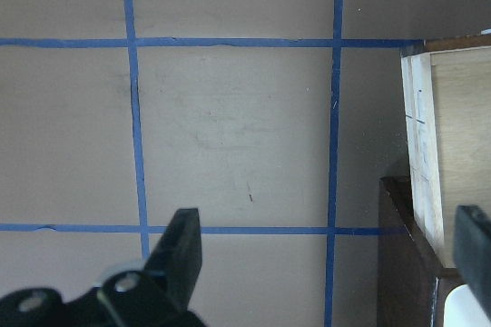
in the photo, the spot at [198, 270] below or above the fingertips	Below.
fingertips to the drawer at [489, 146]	0.289 meters.
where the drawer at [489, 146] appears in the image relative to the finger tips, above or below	Above.
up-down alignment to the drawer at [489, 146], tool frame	0.045 meters down.
